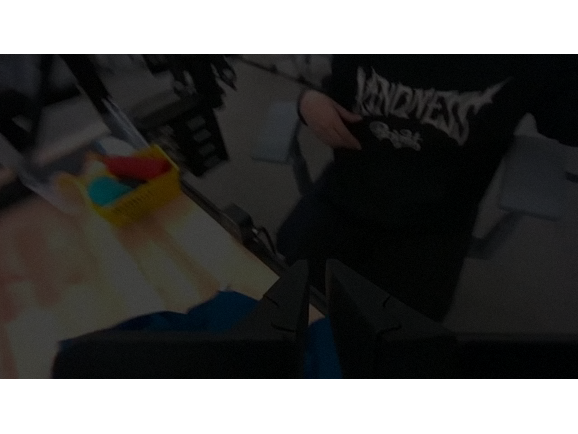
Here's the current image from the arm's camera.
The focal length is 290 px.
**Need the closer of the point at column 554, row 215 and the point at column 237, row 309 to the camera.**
The point at column 237, row 309, it seems.

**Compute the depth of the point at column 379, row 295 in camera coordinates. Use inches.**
The camera is 3.0 inches from the point at column 379, row 295.

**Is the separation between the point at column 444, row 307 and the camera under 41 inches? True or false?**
true

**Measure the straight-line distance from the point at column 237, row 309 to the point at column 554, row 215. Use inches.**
Around 21.5 inches, point to point.

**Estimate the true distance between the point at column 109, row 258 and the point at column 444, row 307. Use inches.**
Best guess: 27.5 inches.

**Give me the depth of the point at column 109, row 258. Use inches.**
18.8 inches or so.

